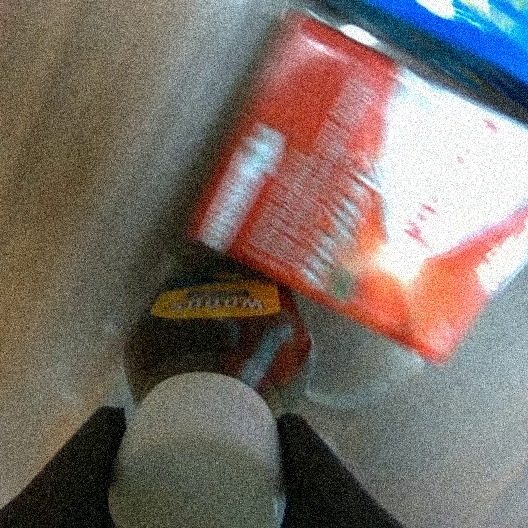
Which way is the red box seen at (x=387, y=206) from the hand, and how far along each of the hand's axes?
Right 5.5 centimeters, then up 2.8 centimeters, then forward 5.8 centimeters
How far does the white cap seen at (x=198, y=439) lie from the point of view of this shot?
7.4 centimeters
